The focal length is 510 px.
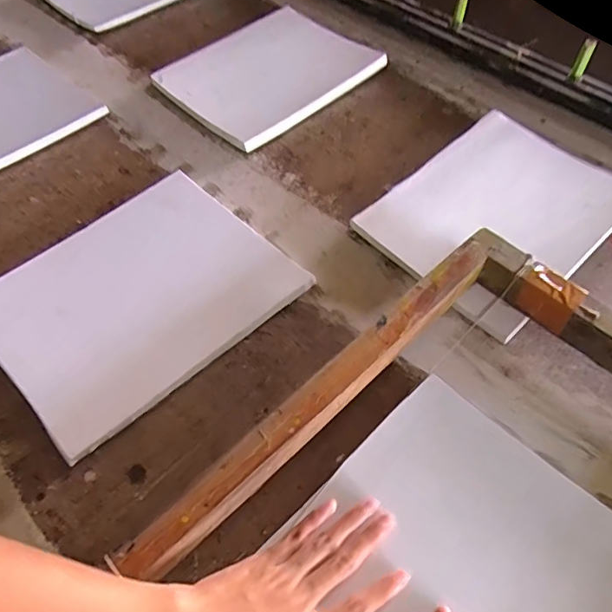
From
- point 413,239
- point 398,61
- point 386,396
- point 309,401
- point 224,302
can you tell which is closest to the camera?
point 309,401

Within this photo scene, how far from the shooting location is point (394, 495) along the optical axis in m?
0.392

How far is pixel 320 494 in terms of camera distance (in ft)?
1.283

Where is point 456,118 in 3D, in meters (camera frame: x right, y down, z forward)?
(0.199, -0.249, 0.683)

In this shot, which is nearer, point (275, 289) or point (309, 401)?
point (309, 401)

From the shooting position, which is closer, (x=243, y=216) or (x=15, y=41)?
(x=243, y=216)

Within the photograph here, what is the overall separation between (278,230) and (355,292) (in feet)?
0.392

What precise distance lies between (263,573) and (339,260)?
309mm

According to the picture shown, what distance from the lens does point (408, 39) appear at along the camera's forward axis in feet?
2.605

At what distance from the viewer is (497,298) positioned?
49.9 centimetres

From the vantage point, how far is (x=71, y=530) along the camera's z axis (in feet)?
1.276

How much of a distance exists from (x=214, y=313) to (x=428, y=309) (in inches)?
7.84

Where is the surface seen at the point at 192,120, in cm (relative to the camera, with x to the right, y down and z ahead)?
(-15.2, -24.9, 68.2)

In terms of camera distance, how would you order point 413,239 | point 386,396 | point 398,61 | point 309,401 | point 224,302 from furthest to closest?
1. point 398,61
2. point 413,239
3. point 224,302
4. point 386,396
5. point 309,401

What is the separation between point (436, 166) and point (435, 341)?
9.18 inches

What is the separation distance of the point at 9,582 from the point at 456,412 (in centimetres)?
32.5

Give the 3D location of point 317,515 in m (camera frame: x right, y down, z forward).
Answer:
(0.008, 0.153, 0.372)

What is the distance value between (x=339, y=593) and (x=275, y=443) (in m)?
0.110

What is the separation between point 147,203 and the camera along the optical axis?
0.569 meters

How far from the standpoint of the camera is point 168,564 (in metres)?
0.350

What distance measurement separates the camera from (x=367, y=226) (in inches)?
21.70

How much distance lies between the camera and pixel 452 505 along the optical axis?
0.388 m

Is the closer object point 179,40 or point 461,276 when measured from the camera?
point 461,276
